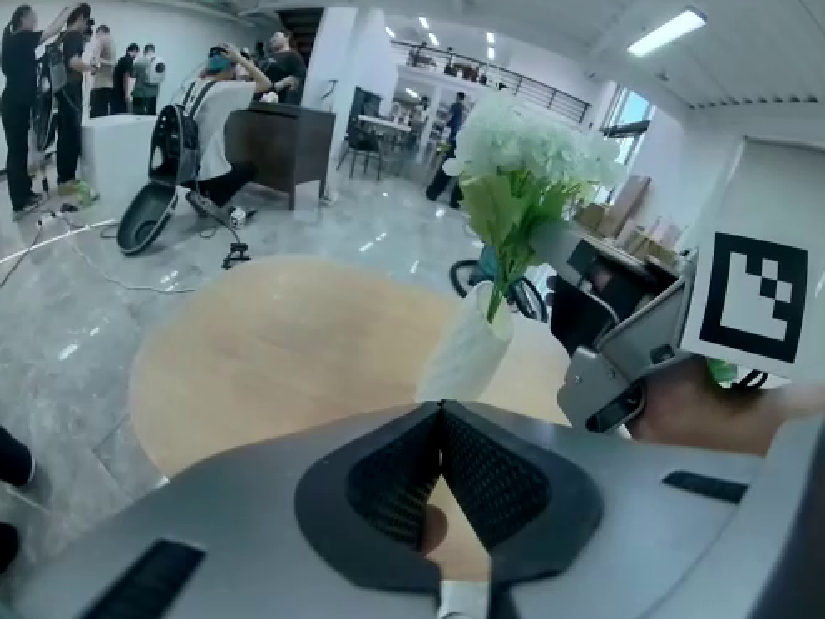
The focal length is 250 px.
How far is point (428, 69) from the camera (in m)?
4.761
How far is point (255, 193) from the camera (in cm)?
178.4
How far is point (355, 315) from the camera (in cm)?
43.1
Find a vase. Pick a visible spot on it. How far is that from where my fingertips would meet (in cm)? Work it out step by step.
Where the fingertips would meet: at (458, 393), depth ≈ 11.0 cm
Vase: at (459, 371), depth ≈ 22.1 cm
Forward = object depth − fingertip depth = 22.1 − 11.0 = 11.1 cm
Right of the fingertips ≈ 0.9 cm
Down from the fingertips ≈ 3.3 cm
Total distance = √(forward² + right² + down²) = √(11.1² + 0.9² + 3.3²) = 11.6 cm
